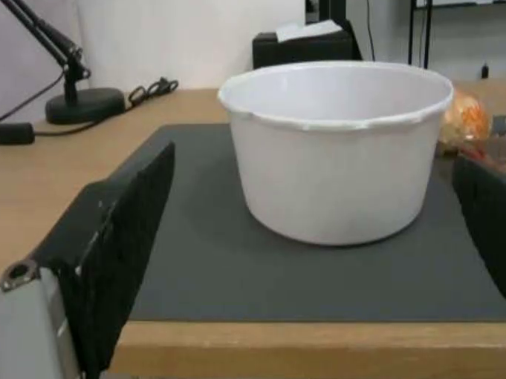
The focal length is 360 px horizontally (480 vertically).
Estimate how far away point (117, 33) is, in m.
0.836
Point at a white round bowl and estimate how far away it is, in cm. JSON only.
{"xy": [335, 138], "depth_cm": 26.6}
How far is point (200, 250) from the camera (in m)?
0.326
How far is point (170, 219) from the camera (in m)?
0.369
